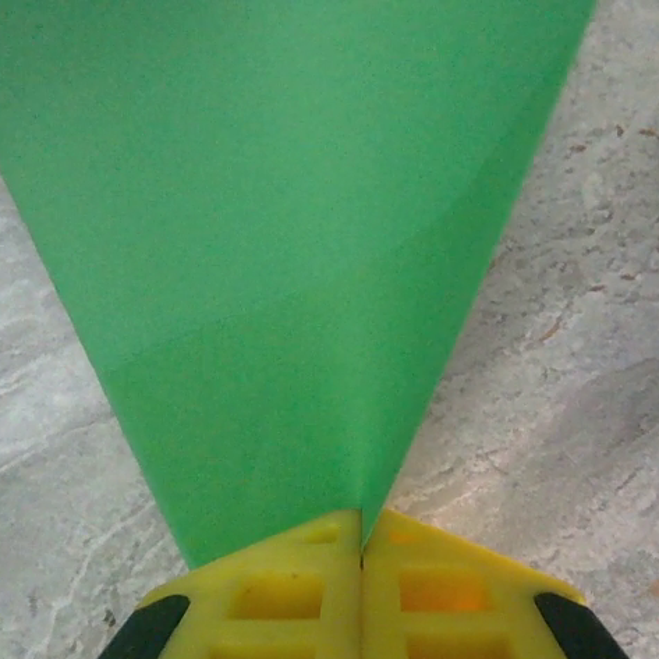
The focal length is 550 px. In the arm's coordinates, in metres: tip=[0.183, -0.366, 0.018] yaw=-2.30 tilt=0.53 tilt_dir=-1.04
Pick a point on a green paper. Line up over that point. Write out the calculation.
Green paper: pixel (265, 191)
Spot straight below the gripper: (356, 536)
Gap right in the picture ≈ -0.017 m
Gap up in the picture ≈ 0.059 m
Picture right, in the arm's axes = (cos(yaw), sin(yaw)) = (cos(-2.30), sin(-2.30)) = (-0.666, -0.746)
Picture up, in the arm's axes = (-sin(yaw), cos(yaw)) = (0.746, -0.666)
Move = gap right × picture right + gap up × picture up = -0.017 × (-0.666, -0.746) + 0.059 × (0.746, -0.666) = (0.055, -0.027) m
Target = tip + move = (0.183, -0.366) + (0.055, -0.027) = (0.238, -0.393) m
Distance to move = √(0.055² + (-0.027)²) = 0.061 m
Already lined up (within 0.02 m)? 0.061 ≥ 0.02, so no
